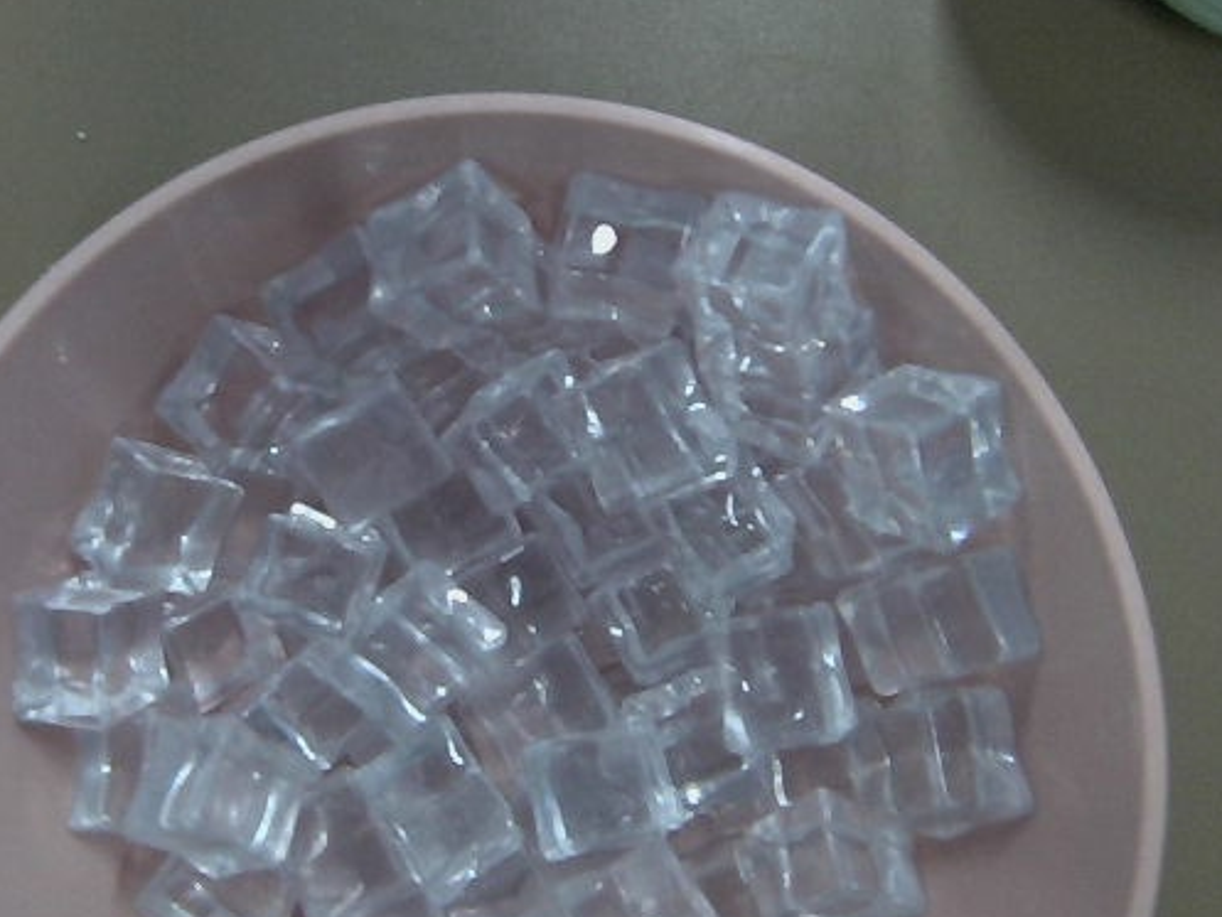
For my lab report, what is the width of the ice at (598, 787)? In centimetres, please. It's about 2.5 cm across.
